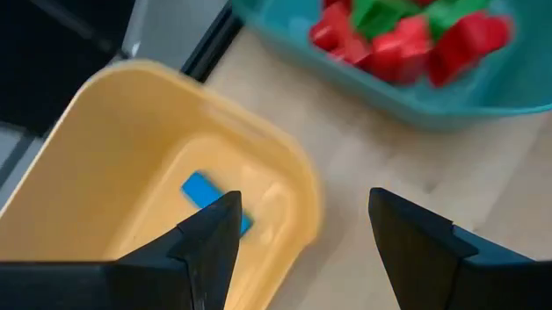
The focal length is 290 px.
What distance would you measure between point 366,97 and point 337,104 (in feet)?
0.106

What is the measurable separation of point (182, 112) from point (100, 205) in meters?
0.109

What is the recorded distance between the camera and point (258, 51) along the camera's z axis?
30.4 centimetres

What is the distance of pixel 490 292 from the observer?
2.02 inches

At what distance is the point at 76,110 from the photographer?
188mm

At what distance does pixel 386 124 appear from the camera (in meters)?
0.270

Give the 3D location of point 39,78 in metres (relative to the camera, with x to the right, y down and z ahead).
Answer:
(-0.940, -0.304, 1.128)

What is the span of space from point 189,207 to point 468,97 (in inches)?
11.14

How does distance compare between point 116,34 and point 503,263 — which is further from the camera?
point 116,34

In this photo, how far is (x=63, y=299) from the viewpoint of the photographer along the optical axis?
3.8 cm

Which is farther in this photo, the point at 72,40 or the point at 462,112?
the point at 72,40

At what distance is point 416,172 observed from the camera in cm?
25.8

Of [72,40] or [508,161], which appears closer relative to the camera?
[508,161]

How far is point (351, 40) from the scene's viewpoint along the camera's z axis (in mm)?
252

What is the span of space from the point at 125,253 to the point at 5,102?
1.210m

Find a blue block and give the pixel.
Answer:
(214, 199)

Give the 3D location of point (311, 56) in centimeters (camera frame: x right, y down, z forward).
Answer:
(2.8, -7.7, 22.3)

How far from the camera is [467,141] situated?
0.256 meters
